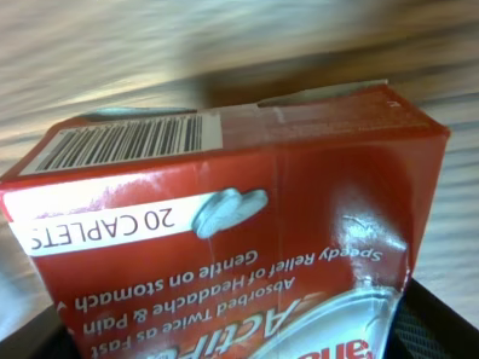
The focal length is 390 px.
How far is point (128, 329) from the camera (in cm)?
6.4
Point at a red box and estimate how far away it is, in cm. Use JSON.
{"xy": [218, 225], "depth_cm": 5.9}
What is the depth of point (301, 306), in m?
0.068
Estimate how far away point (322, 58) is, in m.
0.103
